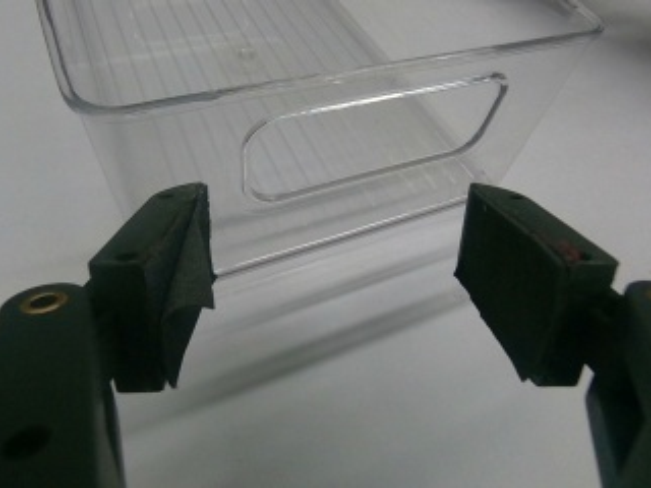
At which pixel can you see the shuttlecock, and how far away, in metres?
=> There isn't a shuttlecock in this view.
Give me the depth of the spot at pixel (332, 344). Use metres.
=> 0.153 metres.
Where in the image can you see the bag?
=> I don't see any bag in this image.
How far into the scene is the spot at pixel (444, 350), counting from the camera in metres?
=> Depth: 0.157 metres.
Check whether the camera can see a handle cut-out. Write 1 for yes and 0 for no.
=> 1
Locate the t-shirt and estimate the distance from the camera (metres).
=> I can't tell, because I don't see any t-shirt.
